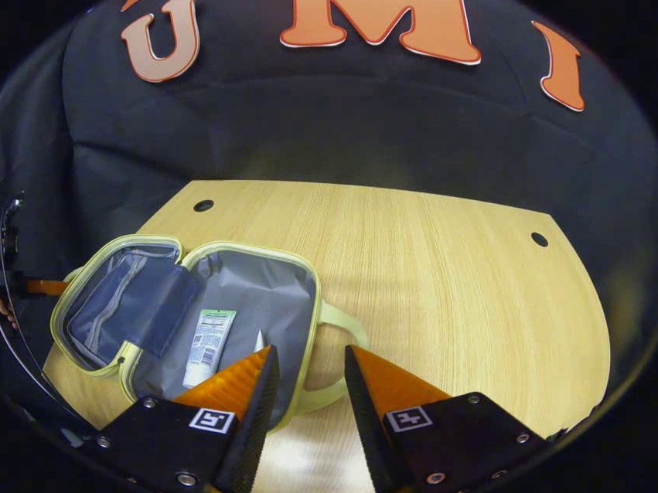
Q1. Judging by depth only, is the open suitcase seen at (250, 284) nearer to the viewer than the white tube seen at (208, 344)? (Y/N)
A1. N

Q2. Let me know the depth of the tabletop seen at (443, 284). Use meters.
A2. 0.385 meters

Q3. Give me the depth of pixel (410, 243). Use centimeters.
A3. 45.8 centimeters

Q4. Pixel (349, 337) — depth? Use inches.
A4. 12.3 inches

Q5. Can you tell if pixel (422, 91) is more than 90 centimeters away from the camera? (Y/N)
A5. N

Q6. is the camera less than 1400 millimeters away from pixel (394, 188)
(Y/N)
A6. Y

